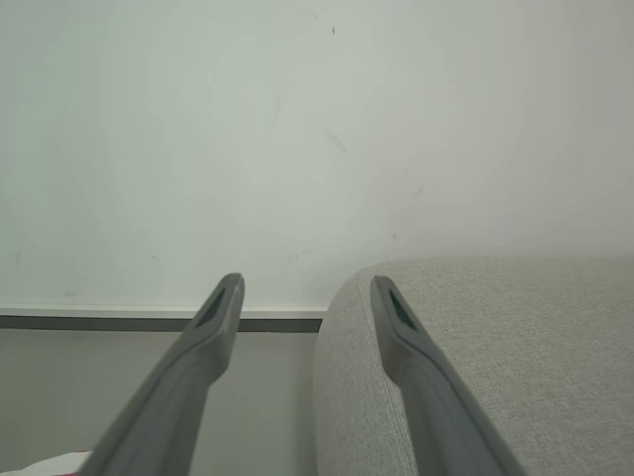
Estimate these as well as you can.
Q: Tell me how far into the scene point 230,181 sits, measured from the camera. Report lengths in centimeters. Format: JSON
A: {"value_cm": 58.1}
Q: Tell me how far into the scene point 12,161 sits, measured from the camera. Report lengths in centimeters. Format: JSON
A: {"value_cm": 54.0}
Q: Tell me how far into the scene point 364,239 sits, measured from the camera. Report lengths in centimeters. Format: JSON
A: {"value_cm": 65.1}
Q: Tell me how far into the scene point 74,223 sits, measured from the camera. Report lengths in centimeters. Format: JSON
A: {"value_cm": 59.8}
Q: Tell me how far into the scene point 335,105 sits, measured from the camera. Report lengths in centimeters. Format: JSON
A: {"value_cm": 53.7}
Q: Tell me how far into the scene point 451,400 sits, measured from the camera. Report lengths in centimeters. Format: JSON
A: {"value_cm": 6.3}
